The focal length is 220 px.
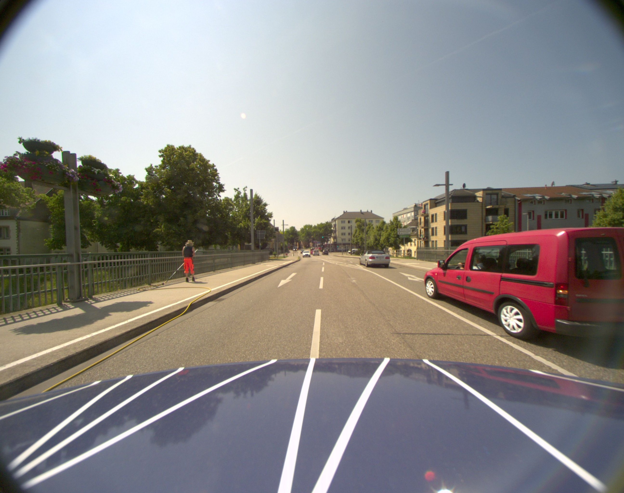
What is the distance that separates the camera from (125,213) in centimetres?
2746

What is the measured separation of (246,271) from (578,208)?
54.5 meters

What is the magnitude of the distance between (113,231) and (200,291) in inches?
1091

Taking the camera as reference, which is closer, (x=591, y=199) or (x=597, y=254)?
(x=597, y=254)

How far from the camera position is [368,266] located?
16.1m

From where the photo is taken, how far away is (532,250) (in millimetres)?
3351

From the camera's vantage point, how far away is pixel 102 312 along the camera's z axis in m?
5.44

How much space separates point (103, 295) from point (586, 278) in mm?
10677

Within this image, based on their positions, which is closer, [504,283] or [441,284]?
[504,283]

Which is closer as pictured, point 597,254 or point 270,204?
point 597,254

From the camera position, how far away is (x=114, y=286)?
23.1 ft

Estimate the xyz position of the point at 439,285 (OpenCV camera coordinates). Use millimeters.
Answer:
(3301, 951, 5719)

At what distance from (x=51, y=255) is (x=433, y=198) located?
75.7 metres

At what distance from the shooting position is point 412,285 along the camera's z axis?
30.5ft

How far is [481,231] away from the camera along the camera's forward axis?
37.9 metres

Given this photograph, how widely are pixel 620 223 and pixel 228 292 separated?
124 feet

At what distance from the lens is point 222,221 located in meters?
29.8

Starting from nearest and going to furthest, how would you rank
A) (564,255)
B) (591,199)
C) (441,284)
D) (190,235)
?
(564,255) < (441,284) < (190,235) < (591,199)

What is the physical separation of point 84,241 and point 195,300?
35136 millimetres

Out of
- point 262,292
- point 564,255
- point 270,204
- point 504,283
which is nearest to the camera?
point 564,255

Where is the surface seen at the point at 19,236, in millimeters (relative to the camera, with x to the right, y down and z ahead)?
(-49812, -2205, 37100)

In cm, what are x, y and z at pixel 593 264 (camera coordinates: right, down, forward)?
(330, 18, 258)

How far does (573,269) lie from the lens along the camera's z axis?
394cm
